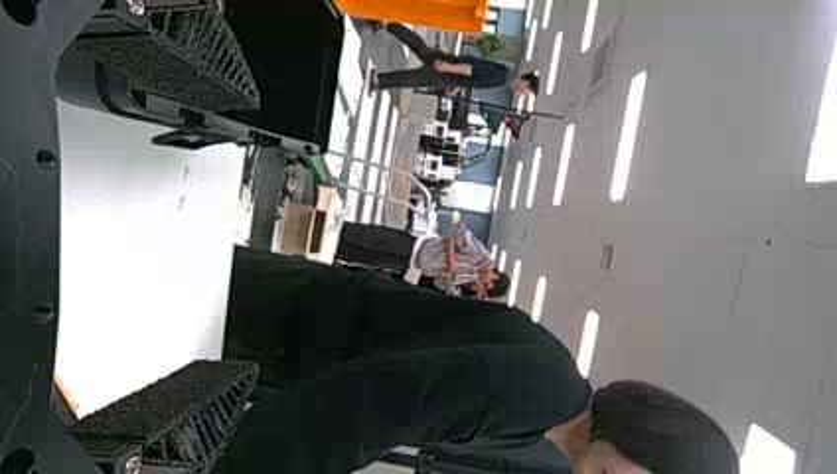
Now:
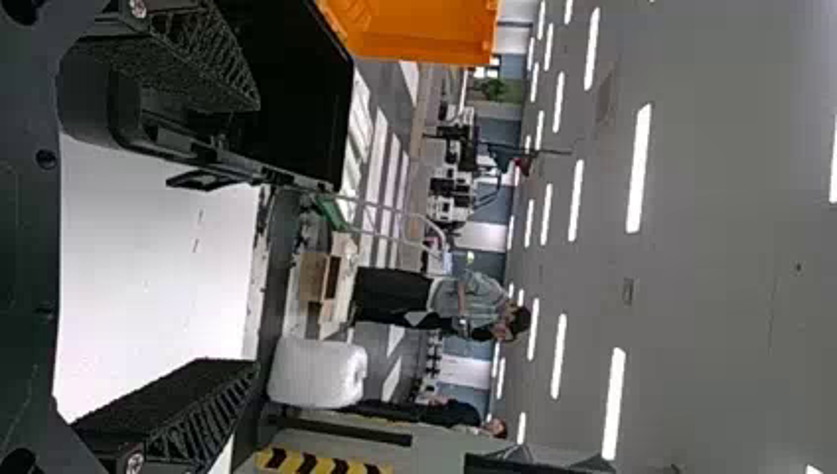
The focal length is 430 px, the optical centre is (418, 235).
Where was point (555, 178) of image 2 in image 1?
[545, 142]
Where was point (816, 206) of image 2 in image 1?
[791, 186]
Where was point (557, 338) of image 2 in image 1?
[536, 298]
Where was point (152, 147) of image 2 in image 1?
[142, 113]
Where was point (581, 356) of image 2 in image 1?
[557, 317]
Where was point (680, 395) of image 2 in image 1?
[646, 358]
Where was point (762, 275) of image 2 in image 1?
[735, 248]
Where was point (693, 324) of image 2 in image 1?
[665, 292]
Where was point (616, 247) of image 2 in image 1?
[599, 214]
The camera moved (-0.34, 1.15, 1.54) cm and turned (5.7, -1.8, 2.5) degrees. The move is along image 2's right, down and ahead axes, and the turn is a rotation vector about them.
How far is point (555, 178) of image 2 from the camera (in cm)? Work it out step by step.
Match in image 1: (545, 142)
Lens distortion: small
Without the rotation = (545, 142) rotated by (-5.7, 1.8, -2.5) degrees = (554, 180)
Parallax in y = 180 - 178 = 2 px, too small to triangulate
Estimated depth ≈ 847.9 cm
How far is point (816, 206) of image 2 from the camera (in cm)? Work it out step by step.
Match in image 1: (791, 186)
Lens distortion: small
Without the rotation = (791, 186) rotated by (-5.7, 1.8, -2.5) degrees = (810, 211)
Parallax in x = 810 - 816 = -6 px, too small to triangulate
Estimated depth ≈ 207.1 cm
